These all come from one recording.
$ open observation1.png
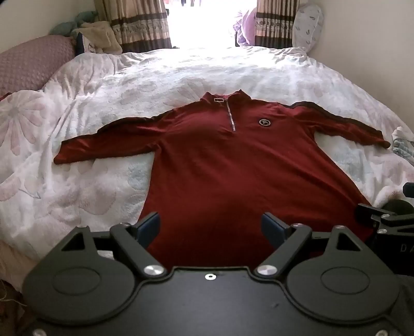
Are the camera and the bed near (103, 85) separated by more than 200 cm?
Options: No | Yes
No
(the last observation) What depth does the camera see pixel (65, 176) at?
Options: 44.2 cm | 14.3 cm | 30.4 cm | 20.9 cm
44.2 cm
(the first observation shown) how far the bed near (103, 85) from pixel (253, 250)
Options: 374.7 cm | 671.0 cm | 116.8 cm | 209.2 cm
116.8 cm
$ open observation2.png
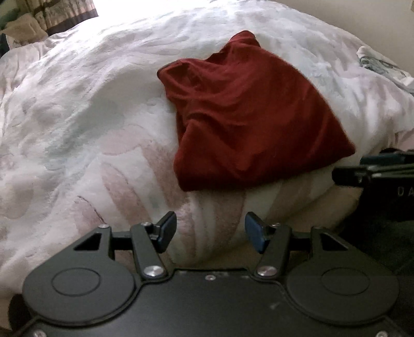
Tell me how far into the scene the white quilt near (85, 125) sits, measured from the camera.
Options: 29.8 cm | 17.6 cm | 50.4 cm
29.8 cm
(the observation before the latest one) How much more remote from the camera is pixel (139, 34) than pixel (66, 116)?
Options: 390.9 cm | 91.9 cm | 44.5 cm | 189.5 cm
91.9 cm
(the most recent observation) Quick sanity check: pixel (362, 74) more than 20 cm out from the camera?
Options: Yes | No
Yes
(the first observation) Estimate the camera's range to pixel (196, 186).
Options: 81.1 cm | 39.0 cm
39.0 cm
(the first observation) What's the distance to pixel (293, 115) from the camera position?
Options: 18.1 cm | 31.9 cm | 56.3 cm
56.3 cm
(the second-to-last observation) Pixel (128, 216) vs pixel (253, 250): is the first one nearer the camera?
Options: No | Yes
No
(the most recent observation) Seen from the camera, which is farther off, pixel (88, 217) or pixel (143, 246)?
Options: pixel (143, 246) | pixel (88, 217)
pixel (88, 217)
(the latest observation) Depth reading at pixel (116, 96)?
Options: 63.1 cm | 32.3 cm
32.3 cm
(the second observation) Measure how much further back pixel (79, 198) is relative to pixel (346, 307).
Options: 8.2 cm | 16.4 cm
16.4 cm
